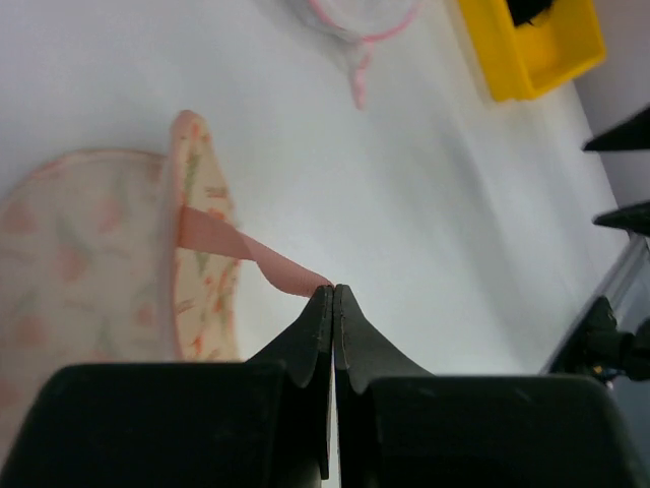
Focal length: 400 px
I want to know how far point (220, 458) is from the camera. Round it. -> 3 centimetres.
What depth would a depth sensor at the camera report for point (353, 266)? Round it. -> 43 centimetres.
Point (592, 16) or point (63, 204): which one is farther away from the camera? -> Point (592, 16).
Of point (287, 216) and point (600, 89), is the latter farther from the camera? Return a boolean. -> True
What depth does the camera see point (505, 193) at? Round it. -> 57 centimetres.
